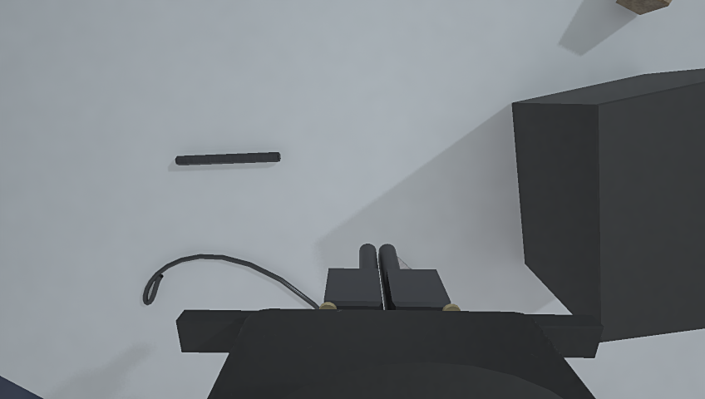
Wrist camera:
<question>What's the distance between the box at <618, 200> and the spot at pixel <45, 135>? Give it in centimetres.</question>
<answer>40.0</answer>
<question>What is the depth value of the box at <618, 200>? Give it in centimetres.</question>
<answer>16.4</answer>
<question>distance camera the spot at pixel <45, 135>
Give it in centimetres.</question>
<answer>27.0</answer>
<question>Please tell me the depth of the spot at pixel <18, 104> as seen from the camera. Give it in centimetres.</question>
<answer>26.4</answer>
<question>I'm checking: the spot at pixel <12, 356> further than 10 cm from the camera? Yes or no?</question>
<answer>Yes.</answer>
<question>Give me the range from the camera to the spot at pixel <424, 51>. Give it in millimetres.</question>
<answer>237</answer>
